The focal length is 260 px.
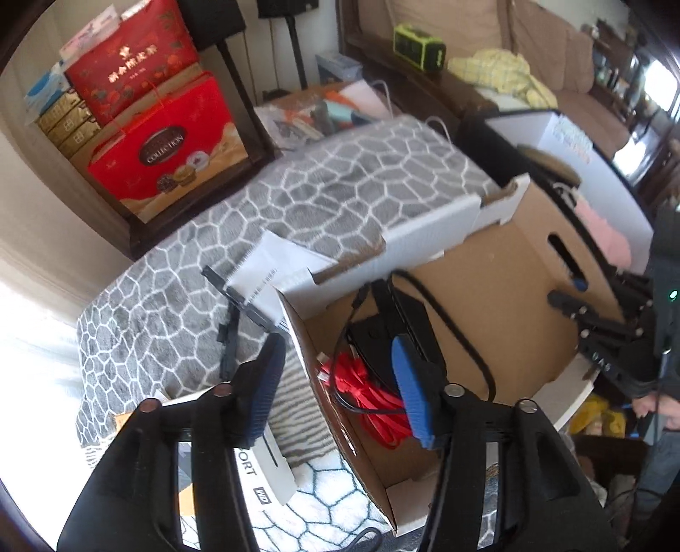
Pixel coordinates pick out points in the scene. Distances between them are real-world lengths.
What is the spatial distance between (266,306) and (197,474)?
180 millimetres

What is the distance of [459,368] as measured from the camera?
0.19m

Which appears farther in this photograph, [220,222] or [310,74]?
[310,74]

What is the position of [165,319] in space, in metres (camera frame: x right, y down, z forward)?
(-0.179, 0.047, 0.229)

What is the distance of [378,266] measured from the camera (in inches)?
7.64

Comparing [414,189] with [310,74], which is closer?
[414,189]

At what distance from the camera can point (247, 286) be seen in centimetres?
22.4

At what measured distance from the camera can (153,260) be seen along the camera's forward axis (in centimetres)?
26.0

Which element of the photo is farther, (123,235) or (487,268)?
(123,235)

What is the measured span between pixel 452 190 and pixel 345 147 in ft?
0.46

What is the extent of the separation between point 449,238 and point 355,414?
0.529 feet

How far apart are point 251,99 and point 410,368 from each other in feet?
2.83

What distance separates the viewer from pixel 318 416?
18.5 centimetres

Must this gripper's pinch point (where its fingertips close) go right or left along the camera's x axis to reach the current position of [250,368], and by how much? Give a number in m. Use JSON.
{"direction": "left", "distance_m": 0.030}

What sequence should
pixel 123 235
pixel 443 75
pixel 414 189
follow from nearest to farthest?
pixel 414 189, pixel 443 75, pixel 123 235

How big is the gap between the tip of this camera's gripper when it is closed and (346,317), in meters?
0.08

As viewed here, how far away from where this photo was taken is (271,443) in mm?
168

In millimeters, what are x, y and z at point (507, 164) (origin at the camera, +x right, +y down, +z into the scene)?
(225, -146, 273)

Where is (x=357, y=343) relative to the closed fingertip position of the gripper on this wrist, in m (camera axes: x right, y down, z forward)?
(0.014, 0.013, 0.046)

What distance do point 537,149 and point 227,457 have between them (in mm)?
587

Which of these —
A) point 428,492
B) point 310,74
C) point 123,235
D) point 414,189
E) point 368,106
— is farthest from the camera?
point 310,74

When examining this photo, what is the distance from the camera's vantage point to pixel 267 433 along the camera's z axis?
17.1 centimetres

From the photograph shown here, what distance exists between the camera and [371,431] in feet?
0.54

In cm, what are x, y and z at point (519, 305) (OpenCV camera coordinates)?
(17.0, 2.9, 20.1)

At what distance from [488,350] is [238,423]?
20.2cm

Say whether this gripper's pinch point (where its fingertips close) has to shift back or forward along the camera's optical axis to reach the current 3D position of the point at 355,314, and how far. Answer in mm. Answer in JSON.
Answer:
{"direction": "forward", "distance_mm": 80}

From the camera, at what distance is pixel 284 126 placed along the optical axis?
0.55 m
